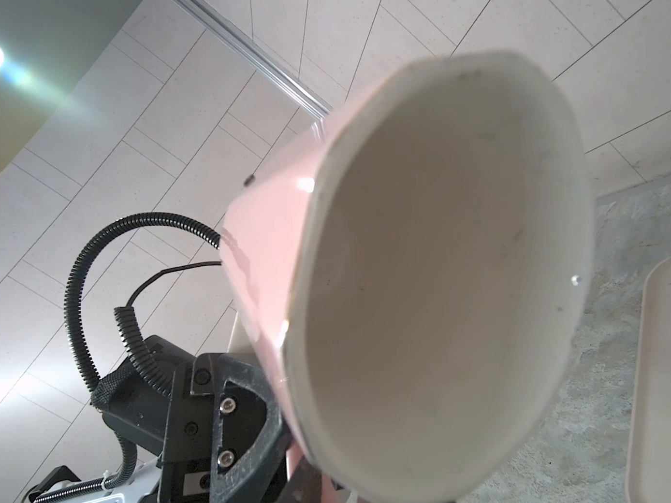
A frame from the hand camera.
Query: What is the Euclidean distance between the point at (x=95, y=10) and the point at (x=413, y=453)? Use cm.
Result: 95 centimeters.
Query: Report the point-to-point distance between the point at (x=367, y=6) and the point at (x=347, y=91). Use cm.
Result: 19 centimeters.
Query: For this image, determine the depth of the point at (x=367, y=6). Use cm.
Result: 53 centimeters.
Query: How far does the camera sit from the point at (x=347, y=91)? Use cm.
Result: 71 centimeters.
Query: Does the point at (x=95, y=10) appear closer to the camera than the point at (x=413, y=453) in this picture? (Y/N)
Result: N.
Query: Relative to the camera, is the point at (x=670, y=301) farther off than the point at (x=161, y=137)? (Y/N)
Result: N.
